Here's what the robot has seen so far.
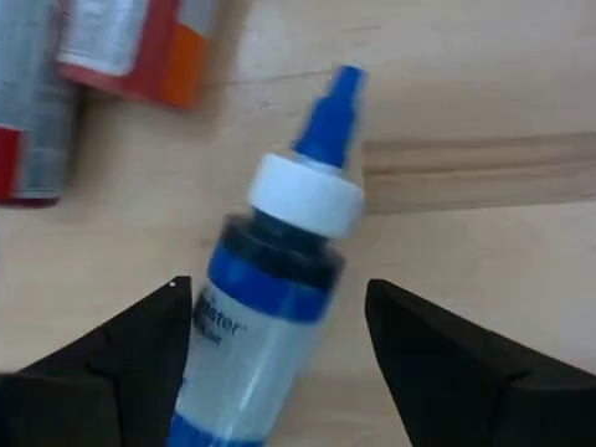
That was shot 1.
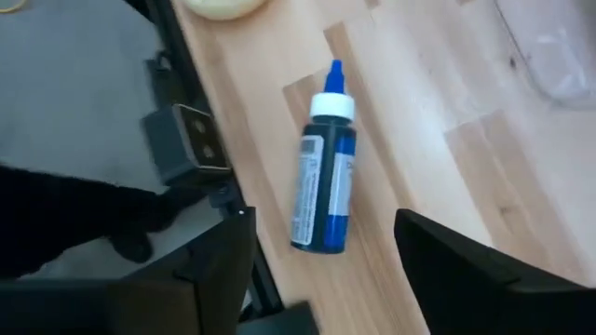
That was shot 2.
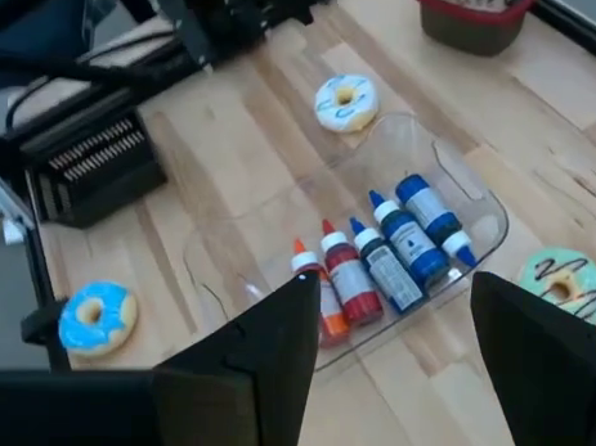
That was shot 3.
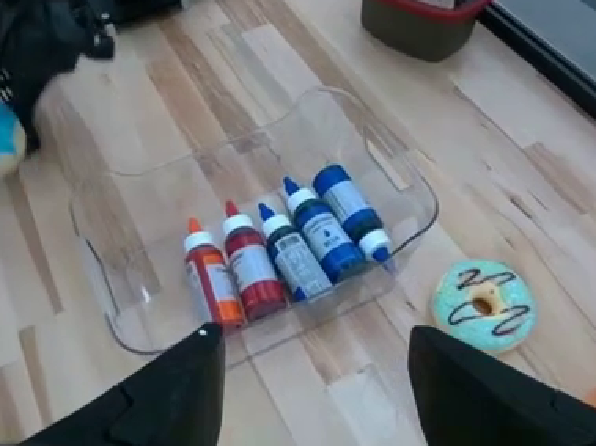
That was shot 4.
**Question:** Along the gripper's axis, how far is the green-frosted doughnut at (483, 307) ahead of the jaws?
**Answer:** 29 cm

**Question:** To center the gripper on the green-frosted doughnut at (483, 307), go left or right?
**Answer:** right

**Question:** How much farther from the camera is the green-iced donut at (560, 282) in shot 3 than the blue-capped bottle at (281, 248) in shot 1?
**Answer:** 29 cm

